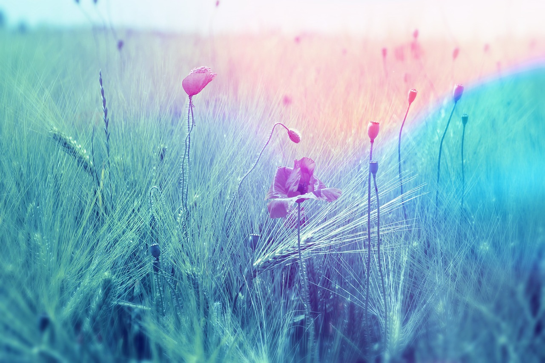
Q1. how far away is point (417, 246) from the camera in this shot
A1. approximately 62.2 centimetres

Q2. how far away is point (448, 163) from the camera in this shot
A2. approximately 72.3 centimetres

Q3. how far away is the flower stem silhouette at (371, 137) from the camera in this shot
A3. approximately 53.3 centimetres

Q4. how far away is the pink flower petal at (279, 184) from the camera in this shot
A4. approximately 52.8 centimetres

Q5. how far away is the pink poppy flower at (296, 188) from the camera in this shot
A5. approximately 51.3 centimetres

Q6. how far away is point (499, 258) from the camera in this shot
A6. approximately 59.4 centimetres

